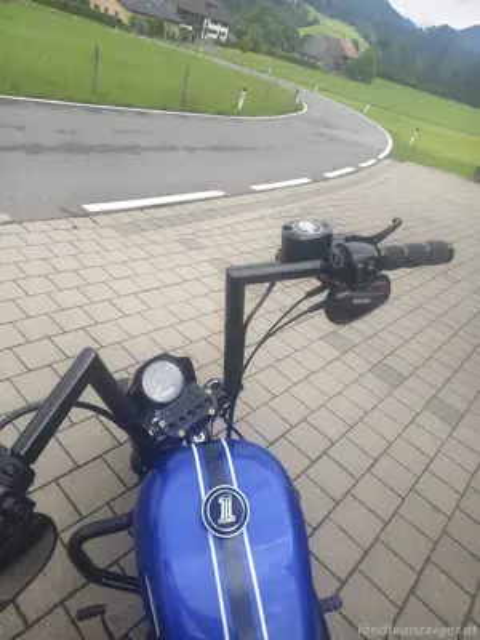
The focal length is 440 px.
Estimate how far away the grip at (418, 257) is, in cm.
72.0
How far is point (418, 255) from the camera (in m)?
0.702
